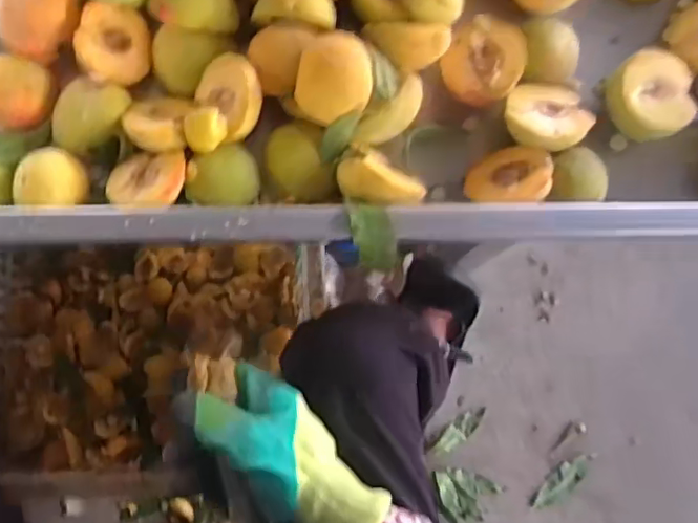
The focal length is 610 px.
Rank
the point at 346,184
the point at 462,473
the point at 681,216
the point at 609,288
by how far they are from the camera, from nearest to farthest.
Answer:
the point at 346,184 < the point at 681,216 < the point at 462,473 < the point at 609,288

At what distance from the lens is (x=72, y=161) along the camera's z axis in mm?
439

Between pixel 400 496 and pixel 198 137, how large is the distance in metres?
0.283

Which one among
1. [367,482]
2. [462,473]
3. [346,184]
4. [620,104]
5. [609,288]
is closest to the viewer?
[367,482]

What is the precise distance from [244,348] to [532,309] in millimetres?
459

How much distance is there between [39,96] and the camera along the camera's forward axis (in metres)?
0.441

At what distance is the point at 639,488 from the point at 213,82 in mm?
839

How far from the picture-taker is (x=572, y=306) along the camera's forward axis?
3.012 feet

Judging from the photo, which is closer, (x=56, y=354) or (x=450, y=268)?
(x=56, y=354)

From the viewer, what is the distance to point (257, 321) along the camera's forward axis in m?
0.686

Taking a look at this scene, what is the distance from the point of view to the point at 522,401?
0.891 m

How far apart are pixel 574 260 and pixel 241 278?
1.667ft

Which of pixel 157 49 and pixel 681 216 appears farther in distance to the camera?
pixel 681 216

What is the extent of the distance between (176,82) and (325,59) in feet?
0.398

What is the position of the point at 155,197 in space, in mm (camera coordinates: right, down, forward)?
(-136, -44, 423)

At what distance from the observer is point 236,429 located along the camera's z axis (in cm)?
37.0

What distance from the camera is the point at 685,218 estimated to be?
54.7 centimetres

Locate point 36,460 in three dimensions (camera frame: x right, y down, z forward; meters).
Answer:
(-0.329, 0.209, 0.606)

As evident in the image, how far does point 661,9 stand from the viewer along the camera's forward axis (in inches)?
21.63

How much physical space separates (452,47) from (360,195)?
0.147 m

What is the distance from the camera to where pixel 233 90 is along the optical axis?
17.43 inches

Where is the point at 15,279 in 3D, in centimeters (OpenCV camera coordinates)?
(-38.3, 2.0, 67.2)
